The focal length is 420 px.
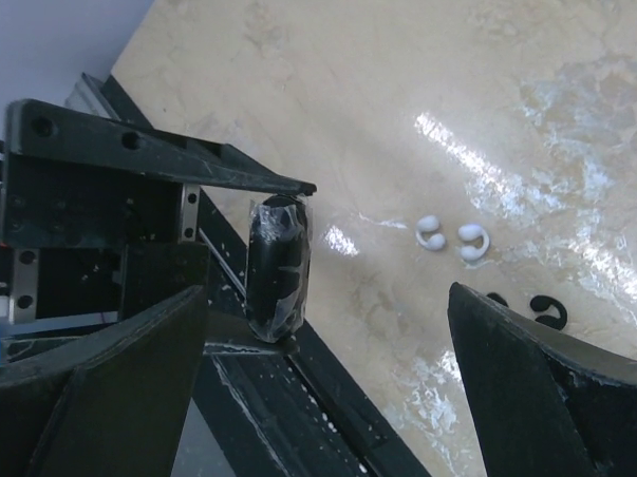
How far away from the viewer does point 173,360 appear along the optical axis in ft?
0.384

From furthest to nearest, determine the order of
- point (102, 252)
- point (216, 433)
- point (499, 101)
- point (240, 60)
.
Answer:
1. point (240, 60)
2. point (216, 433)
3. point (499, 101)
4. point (102, 252)

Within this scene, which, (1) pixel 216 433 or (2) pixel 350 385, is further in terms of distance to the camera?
(1) pixel 216 433

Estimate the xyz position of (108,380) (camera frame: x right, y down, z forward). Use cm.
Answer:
(-4.2, 2.8, 8.3)

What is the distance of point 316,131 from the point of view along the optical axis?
40.7cm

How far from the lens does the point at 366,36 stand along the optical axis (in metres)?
0.395

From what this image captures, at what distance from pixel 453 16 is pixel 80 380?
15.27 inches

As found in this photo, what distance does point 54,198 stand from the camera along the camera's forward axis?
0.599 feet

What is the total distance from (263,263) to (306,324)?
0.218m

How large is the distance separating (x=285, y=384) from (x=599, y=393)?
341mm

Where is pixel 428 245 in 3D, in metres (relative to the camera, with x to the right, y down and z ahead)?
(0.087, 0.006, 0.328)

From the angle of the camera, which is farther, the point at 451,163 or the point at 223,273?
the point at 223,273

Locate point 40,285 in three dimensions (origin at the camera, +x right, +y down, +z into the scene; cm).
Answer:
(-12.9, 2.2, 19.4)

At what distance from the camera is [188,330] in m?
0.129

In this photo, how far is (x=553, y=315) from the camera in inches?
11.09

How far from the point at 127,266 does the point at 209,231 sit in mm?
251

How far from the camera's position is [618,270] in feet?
0.881

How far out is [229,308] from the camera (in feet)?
1.391

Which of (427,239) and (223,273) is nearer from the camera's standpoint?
(427,239)

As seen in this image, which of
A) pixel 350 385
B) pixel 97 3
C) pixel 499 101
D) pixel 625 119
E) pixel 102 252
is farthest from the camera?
pixel 97 3

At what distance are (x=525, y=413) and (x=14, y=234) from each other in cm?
19.5

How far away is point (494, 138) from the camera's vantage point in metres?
0.322

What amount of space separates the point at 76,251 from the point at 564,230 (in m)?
0.304
